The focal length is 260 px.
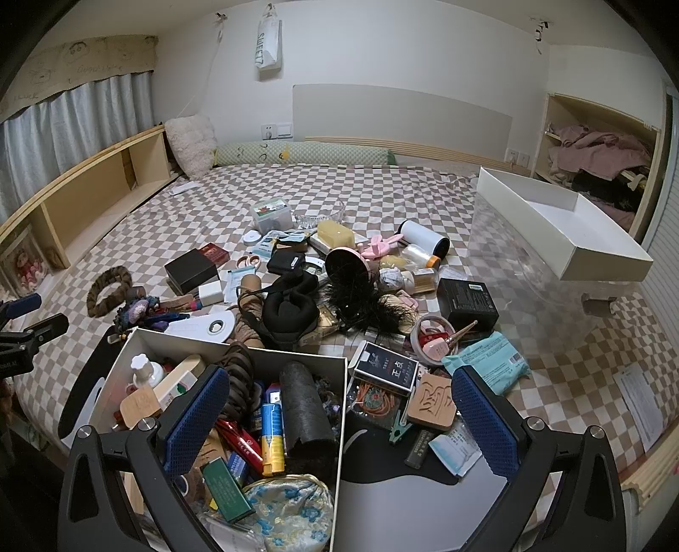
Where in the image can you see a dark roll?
[306,407]

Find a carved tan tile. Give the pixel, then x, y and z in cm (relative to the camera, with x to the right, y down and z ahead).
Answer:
(432, 401), at (12.1, 14.9, 32.0)

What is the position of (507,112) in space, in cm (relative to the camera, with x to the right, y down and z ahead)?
(87.5, -95.4, 95.3)

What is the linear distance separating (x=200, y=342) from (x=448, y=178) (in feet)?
3.76

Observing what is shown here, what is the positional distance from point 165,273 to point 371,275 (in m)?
0.51

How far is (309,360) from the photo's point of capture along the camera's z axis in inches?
10.91

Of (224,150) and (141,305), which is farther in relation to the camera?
(224,150)

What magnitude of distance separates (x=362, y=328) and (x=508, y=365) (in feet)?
0.84

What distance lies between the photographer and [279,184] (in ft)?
3.11

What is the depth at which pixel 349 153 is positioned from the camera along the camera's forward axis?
3.715 feet

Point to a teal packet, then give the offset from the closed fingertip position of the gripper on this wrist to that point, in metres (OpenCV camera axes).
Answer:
(487,364), offset (0.225, 0.077, 0.227)

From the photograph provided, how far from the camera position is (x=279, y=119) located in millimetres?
1132

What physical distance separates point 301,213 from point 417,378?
1.932 ft

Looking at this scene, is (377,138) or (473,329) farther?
(377,138)

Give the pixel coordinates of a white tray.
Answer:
(559, 224)

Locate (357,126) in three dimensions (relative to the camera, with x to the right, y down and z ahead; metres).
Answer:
(0.076, -0.830, 1.138)

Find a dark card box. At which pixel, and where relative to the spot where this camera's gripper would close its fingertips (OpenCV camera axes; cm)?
(386, 367), offset (6.2, 7.3, 23.9)

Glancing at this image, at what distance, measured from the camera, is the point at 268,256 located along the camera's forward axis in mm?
606

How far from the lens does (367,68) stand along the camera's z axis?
0.92 meters

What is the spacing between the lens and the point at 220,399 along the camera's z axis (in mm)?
96

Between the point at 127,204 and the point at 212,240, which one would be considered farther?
the point at 127,204

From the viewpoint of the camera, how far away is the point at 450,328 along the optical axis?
0.42m

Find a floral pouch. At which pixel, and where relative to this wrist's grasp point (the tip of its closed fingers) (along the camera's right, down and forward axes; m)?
[288,513], offset (-0.051, 0.170, 0.048)
